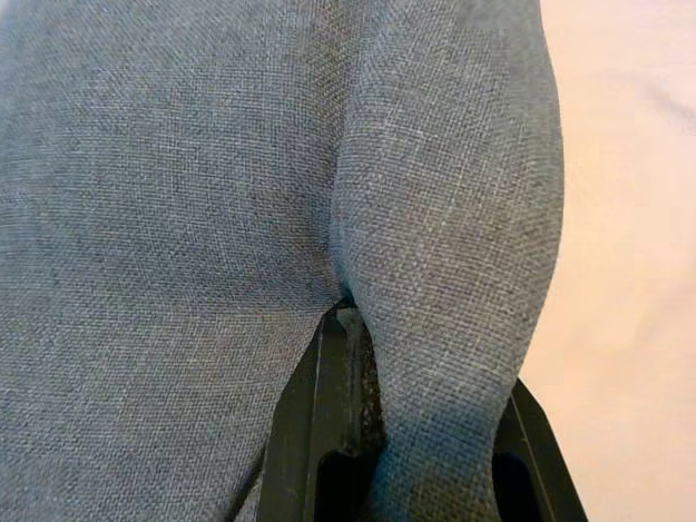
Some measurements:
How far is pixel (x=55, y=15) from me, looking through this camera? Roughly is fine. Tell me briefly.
0.11 meters.

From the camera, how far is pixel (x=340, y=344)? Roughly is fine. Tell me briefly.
Estimated at 0.08 meters.

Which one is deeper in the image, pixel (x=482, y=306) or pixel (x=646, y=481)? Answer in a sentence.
The more distant is pixel (x=646, y=481).

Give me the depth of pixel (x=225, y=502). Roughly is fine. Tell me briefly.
Roughly 0.09 meters from the viewpoint.

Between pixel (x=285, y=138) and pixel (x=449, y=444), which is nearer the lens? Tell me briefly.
Pixel (x=449, y=444), it seems.

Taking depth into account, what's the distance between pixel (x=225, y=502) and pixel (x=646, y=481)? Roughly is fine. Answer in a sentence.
My estimate is 0.34 meters.

